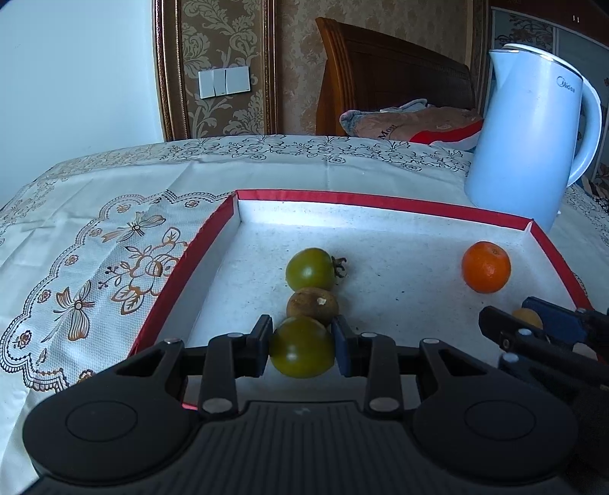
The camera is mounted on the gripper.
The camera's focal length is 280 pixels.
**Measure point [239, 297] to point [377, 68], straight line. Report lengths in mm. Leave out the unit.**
1295

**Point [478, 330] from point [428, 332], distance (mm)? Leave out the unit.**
43

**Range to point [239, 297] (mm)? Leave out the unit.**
203

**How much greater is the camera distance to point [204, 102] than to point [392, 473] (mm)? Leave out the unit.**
724

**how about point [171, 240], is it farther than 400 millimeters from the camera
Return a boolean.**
False

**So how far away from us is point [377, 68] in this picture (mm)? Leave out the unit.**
1072

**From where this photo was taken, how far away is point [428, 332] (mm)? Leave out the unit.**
177

